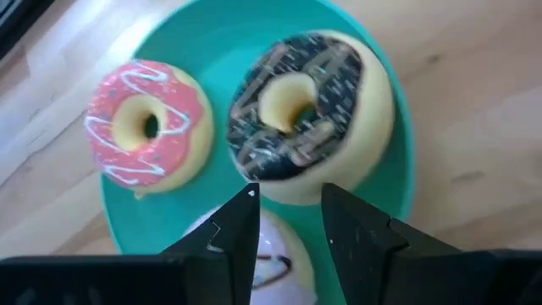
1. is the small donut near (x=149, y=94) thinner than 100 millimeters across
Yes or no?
yes
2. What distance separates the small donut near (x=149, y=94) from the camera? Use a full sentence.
The photo places the small donut near (x=149, y=94) at a depth of 161 millimeters.
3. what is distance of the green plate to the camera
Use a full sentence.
From the viewpoint of this photo, the green plate is 177 millimeters away.
